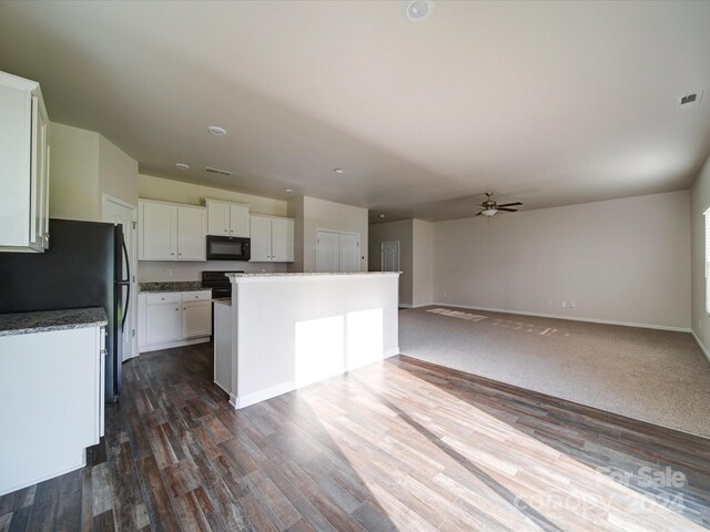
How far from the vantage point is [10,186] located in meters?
1.74

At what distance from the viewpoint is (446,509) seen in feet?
5.17

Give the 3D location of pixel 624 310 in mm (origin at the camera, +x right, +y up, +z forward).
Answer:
(5914, -988, 6438)

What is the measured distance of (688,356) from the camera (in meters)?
4.22

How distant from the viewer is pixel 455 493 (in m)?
1.68

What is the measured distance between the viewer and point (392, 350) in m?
4.25

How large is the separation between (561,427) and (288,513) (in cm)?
219

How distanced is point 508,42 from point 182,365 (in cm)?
465

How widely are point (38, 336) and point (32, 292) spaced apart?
0.89m

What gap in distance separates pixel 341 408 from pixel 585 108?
3.54 m

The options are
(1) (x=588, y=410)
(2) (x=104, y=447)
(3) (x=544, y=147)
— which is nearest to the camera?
(2) (x=104, y=447)

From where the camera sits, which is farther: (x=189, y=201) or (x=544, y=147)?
(x=189, y=201)

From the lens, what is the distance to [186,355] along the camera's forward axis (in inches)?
166

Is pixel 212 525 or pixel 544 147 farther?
pixel 544 147

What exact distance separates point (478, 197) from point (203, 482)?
643 cm

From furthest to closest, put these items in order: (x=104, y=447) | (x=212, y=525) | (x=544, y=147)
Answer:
1. (x=544, y=147)
2. (x=104, y=447)
3. (x=212, y=525)

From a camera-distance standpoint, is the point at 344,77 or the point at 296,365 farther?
the point at 296,365

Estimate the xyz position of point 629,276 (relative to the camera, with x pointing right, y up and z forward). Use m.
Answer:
(5.95, -0.23, 6.34)

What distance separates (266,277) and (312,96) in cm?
168

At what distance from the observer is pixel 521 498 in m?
1.64

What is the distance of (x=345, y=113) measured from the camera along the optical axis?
280 cm

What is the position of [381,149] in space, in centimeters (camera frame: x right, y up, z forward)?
(33, 146, 366)

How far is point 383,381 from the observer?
3.27 metres
